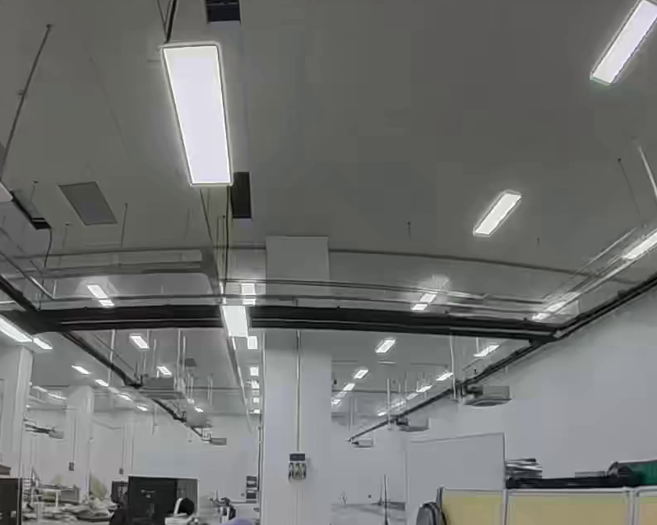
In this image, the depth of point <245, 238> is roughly 743.7cm.
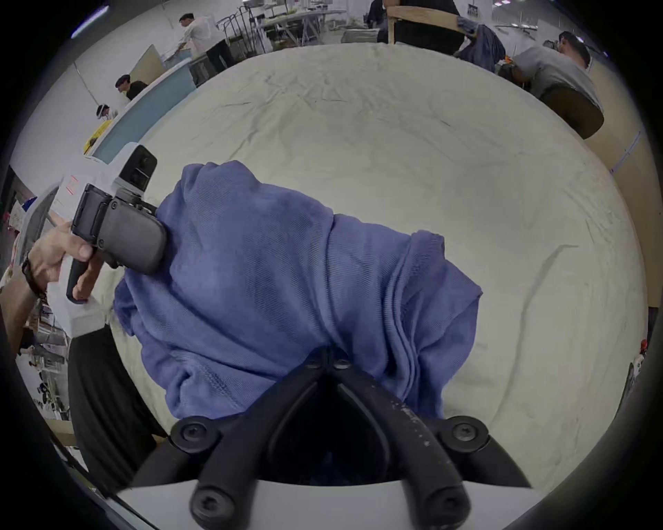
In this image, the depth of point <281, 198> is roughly 11.6cm.
